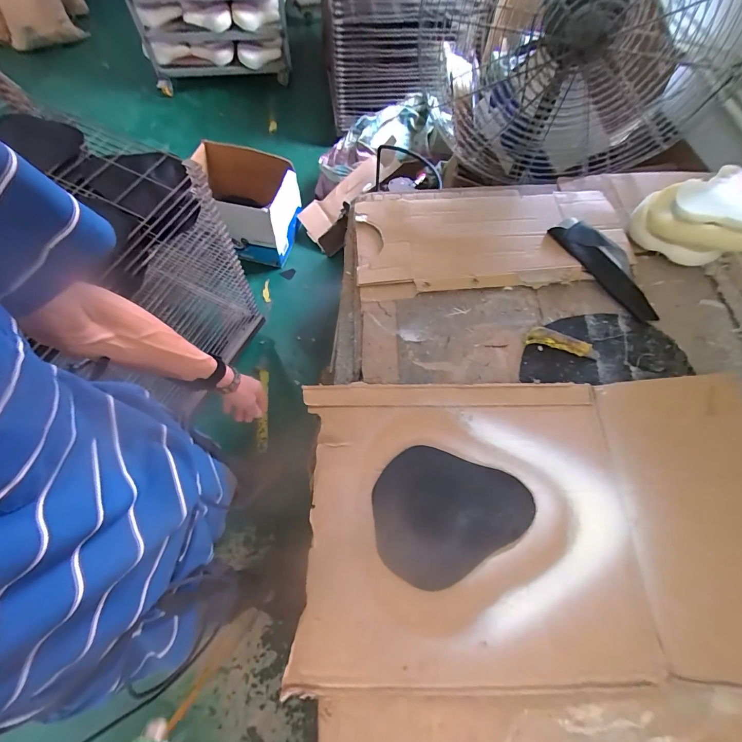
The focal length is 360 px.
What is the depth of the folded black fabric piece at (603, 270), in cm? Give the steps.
Edge pixels: (561, 222), (659, 319)
Real size ≈ 29.8 cm
Apparent size = √((659 - 561)² + (319 - 222)²) = 138 px
Distance from the camera = focal length × real size / apparent size = 360 × 29.8 / 138 = 77.7 cm
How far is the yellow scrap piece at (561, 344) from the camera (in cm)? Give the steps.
Edge pixels: (525, 339), (599, 354)
Real size ≈ 15.1 cm
Apparent size = √((599 - 525)² + (354 - 339)²) = 76 px
Distance from the camera = focal length × real size / apparent size = 360 × 15.1 / 76 = 71.5 cm
